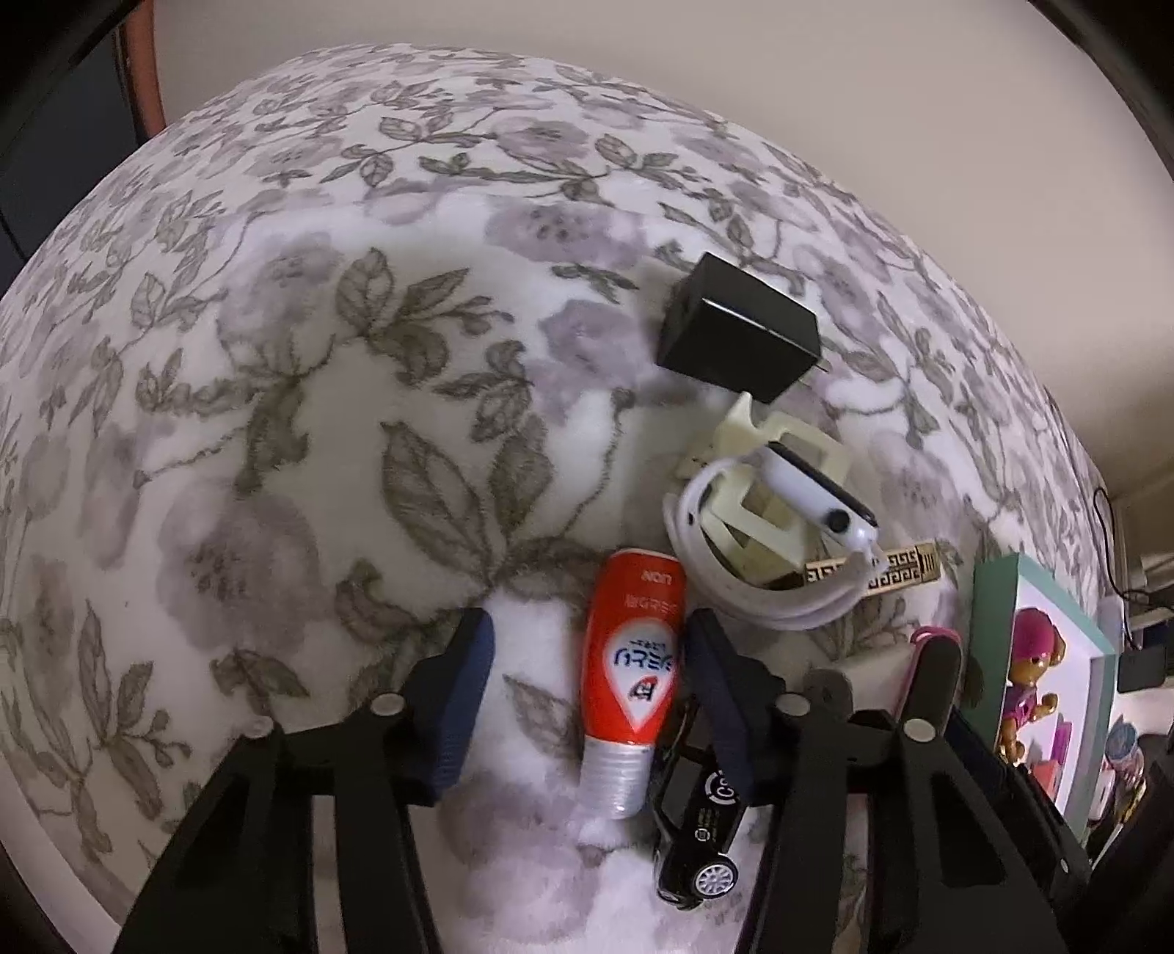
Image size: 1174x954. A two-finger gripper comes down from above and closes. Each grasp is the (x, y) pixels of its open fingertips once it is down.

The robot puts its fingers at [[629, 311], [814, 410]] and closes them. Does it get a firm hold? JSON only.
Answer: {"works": true}

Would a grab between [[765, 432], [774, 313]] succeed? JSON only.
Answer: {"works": true}

